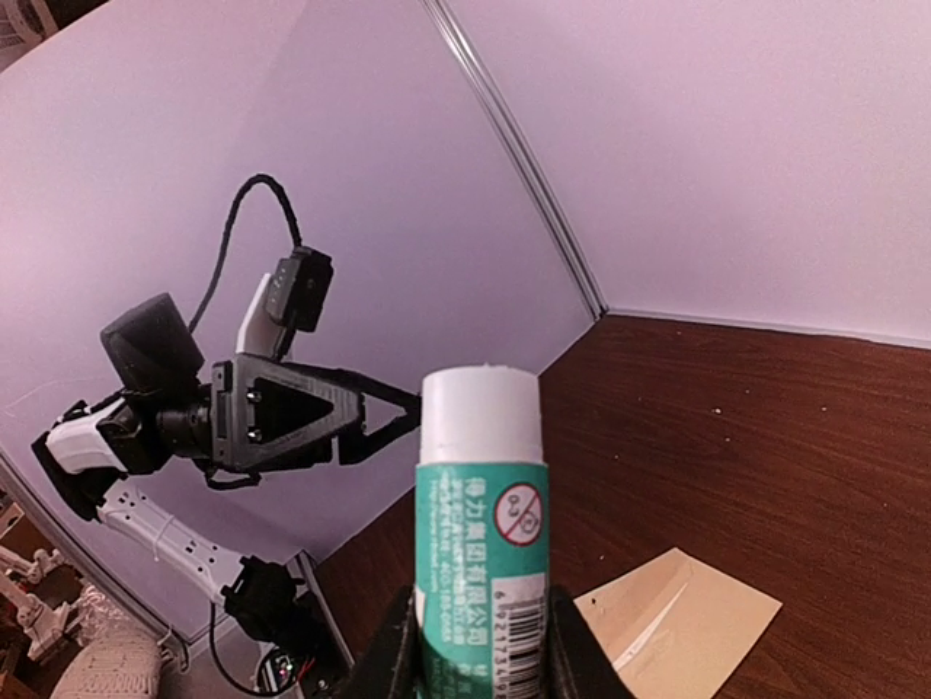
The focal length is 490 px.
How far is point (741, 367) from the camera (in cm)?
60.1
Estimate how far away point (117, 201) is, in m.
0.553
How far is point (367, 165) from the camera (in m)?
0.736
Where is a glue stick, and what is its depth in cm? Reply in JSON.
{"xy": [483, 494], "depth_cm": 7.4}
